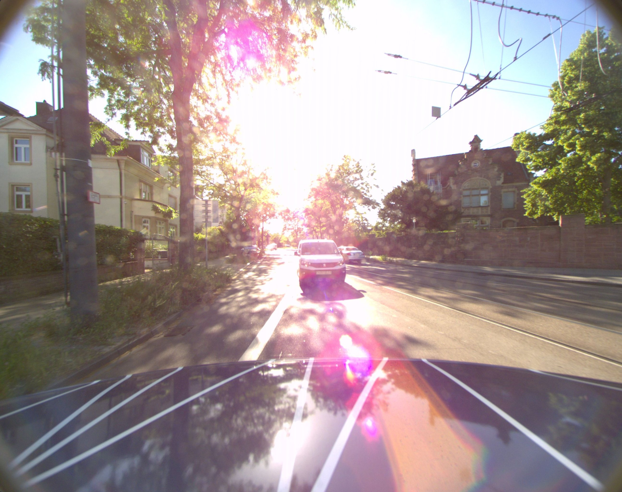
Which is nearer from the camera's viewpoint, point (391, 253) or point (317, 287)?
point (317, 287)

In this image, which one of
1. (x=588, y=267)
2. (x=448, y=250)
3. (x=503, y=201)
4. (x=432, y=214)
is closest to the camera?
(x=588, y=267)

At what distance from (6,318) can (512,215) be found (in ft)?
161

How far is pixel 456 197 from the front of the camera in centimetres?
3418

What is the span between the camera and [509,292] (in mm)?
7457

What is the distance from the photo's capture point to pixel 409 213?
26505mm

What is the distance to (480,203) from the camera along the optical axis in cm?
3316

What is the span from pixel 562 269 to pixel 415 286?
9.10 m

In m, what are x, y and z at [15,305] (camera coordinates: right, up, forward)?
(-7.38, -1.41, 5.43)

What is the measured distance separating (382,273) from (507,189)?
36.7 m

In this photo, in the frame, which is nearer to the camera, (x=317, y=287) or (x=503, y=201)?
(x=317, y=287)

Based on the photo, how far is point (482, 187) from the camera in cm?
3297

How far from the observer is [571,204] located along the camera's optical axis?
57.8 feet

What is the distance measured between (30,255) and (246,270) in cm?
937

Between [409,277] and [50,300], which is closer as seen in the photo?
[50,300]

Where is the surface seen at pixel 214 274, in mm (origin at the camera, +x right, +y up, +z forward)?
(-3961, -1046, 8850)

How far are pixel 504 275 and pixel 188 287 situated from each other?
13676mm

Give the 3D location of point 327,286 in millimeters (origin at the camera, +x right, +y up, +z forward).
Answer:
(604, -1506, 8637)

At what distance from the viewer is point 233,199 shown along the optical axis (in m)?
18.5

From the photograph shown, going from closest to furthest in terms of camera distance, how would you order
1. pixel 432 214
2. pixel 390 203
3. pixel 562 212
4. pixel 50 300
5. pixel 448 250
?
pixel 50 300, pixel 448 250, pixel 562 212, pixel 432 214, pixel 390 203

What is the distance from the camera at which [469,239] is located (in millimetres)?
14070

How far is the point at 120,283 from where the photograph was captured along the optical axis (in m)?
5.53

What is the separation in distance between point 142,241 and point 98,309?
7.61 m
